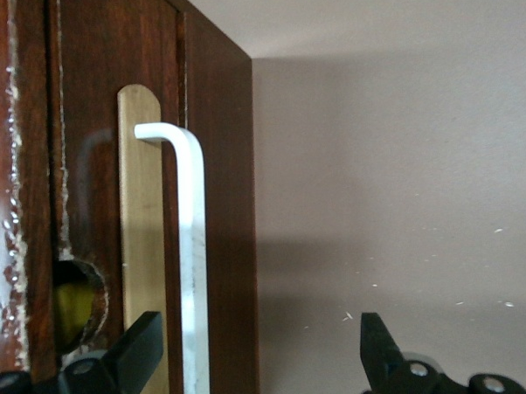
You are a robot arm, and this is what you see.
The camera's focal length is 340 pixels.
Query: Teleop check: in the wrist view, should I jog up or down to line up with the handle near (x=192, y=250), and how far, in cm?
Result: up by 4.0 centimetres
Query: Quick one: lateral offset from the jaws to the handle near (x=192, y=250), in cm?
Result: left by 3.2 centimetres
